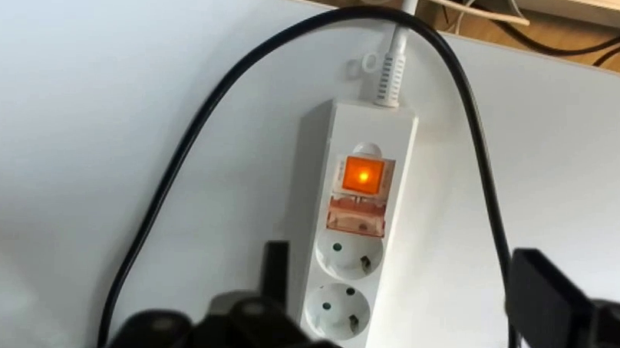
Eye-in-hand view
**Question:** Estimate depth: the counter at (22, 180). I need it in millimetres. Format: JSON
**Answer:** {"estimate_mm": 382}

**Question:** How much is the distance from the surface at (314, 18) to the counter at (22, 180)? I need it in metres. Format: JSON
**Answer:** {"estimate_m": 0.226}

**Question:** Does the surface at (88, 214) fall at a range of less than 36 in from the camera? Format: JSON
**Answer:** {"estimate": true}

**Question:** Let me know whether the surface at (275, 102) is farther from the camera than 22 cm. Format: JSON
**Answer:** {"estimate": true}

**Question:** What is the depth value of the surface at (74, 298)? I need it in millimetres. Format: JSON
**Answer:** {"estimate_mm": 402}

